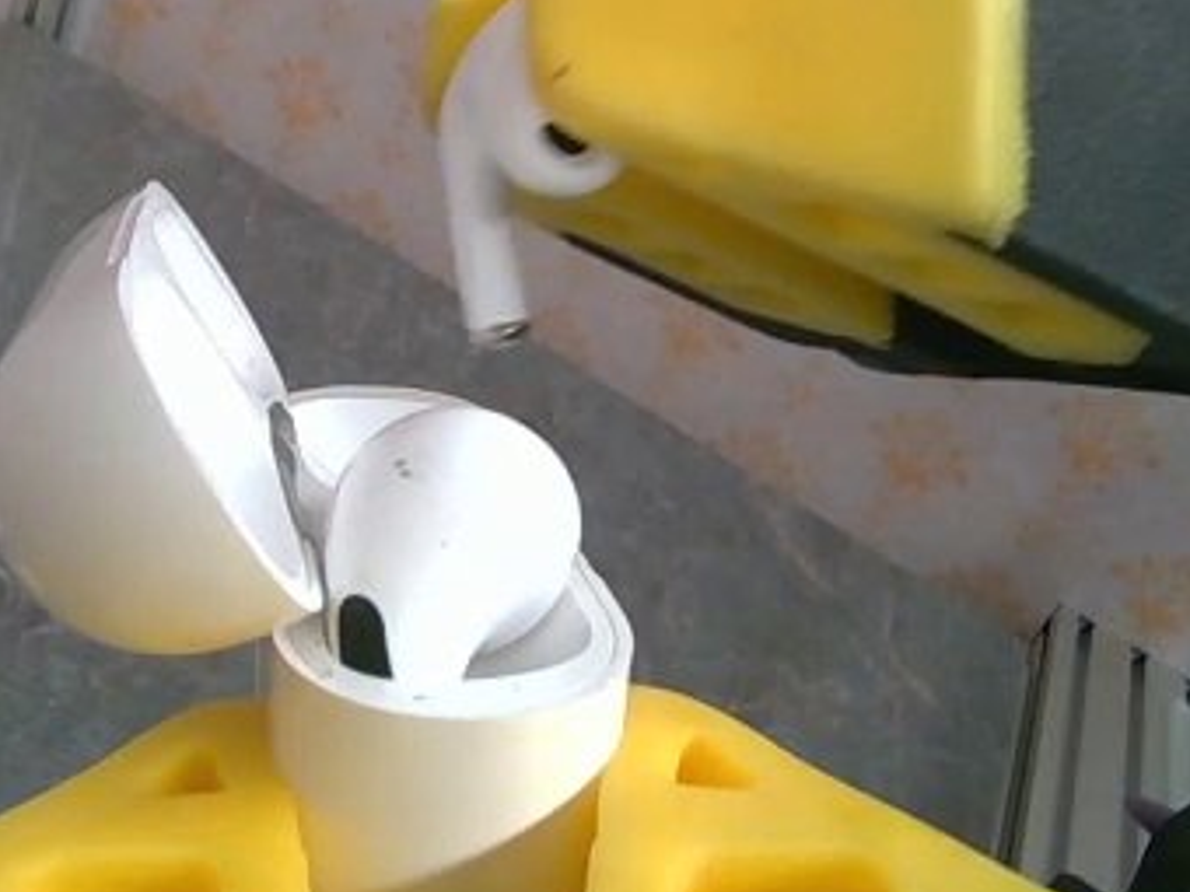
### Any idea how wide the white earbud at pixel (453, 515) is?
0.015 m

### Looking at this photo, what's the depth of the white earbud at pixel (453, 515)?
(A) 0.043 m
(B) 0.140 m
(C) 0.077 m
(C)

